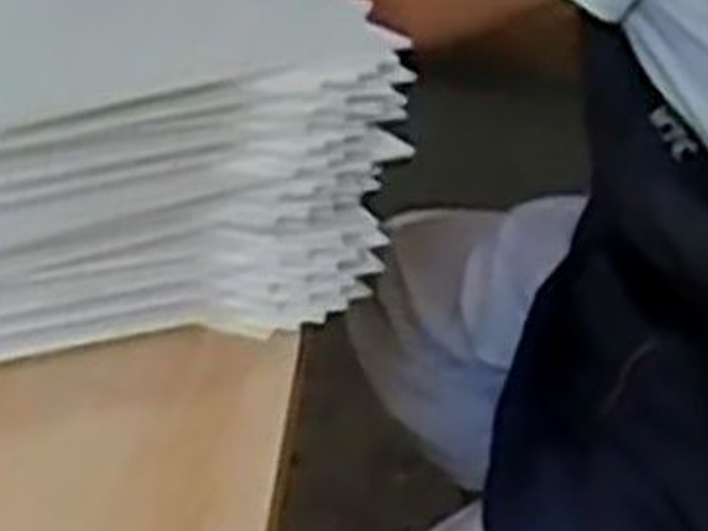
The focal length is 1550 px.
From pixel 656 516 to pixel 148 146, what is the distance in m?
0.473

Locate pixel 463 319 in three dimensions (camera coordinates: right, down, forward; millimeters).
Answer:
(106, 52, 1490)

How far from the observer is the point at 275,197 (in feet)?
2.961

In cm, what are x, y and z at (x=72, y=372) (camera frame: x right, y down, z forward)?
(-15.7, 6.0, 86.4)

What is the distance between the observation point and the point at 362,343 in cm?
154.8

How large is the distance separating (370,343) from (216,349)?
658 millimetres

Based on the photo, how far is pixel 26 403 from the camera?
0.824m

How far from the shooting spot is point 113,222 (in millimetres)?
870

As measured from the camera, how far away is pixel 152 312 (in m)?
0.888

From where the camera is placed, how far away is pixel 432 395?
1.509 m

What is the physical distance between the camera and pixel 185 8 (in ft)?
3.395

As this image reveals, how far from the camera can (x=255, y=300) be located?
899 mm

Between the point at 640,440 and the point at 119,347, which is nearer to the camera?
the point at 119,347

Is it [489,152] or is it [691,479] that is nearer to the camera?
[691,479]

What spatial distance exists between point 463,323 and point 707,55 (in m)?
0.460

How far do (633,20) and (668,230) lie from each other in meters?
0.165

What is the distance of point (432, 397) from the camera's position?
4.958ft

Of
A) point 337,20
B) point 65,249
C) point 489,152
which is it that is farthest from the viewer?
point 489,152

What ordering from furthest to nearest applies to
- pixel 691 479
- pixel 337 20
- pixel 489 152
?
1. pixel 489 152
2. pixel 691 479
3. pixel 337 20

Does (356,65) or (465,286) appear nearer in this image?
(356,65)

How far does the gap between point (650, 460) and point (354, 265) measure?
0.331 meters

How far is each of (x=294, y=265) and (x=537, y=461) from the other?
449mm

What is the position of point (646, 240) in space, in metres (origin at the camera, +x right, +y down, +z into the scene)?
(0.227, -0.020, 1.207)
